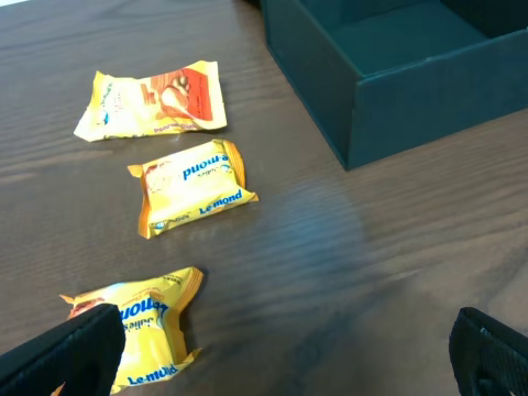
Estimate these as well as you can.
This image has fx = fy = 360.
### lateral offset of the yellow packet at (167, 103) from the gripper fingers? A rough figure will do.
Left 9 cm

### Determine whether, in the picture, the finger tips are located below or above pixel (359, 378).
Above

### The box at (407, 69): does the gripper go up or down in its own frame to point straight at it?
Up

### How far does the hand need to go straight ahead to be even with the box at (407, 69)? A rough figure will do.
Approximately 14 cm

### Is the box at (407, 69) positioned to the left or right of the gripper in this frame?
Right

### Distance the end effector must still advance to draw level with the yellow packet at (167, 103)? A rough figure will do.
Approximately 21 cm

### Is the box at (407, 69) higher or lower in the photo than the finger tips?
Higher

